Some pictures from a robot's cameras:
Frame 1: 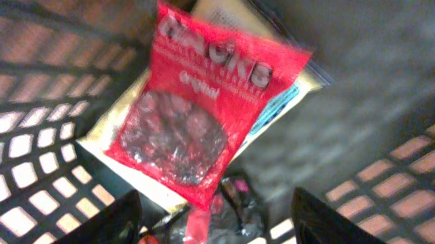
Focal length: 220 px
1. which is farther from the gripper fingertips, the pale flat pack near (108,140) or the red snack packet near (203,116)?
the pale flat pack
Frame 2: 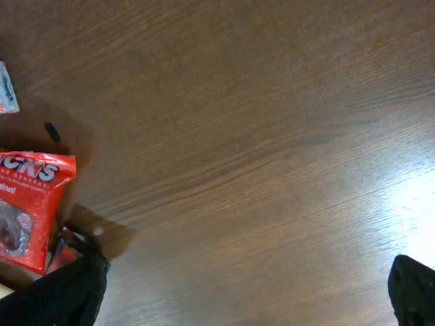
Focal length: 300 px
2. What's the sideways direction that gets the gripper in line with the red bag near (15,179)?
left
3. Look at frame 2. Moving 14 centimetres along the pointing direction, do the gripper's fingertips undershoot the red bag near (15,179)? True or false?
true
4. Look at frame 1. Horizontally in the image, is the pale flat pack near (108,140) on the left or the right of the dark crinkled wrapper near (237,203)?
left
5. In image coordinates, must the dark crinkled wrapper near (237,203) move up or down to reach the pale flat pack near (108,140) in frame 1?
up
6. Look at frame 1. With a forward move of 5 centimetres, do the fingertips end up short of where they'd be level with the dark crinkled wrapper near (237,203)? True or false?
true
